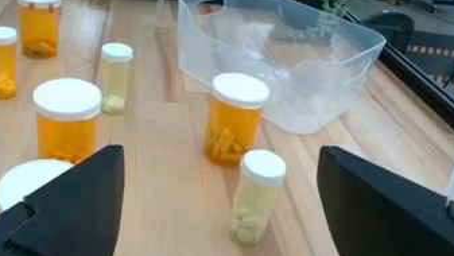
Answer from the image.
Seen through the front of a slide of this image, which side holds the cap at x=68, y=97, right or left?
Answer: Left.
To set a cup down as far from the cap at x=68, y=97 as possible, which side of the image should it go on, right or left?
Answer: Right.
